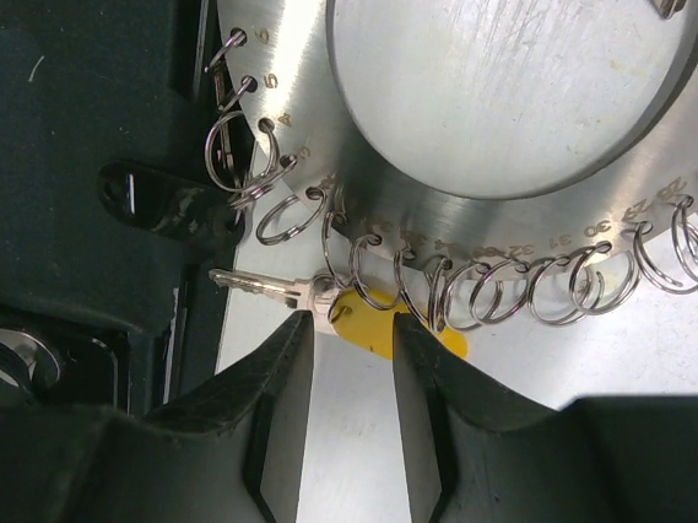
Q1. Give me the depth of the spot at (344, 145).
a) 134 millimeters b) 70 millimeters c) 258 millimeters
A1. a

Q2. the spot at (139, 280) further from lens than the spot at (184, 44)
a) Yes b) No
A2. a

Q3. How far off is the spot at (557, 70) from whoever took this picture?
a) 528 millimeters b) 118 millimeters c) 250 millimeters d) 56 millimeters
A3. b

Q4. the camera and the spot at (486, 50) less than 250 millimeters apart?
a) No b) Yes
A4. b

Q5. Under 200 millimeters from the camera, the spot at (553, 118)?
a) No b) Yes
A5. b

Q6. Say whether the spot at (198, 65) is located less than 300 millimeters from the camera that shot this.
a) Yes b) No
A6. a

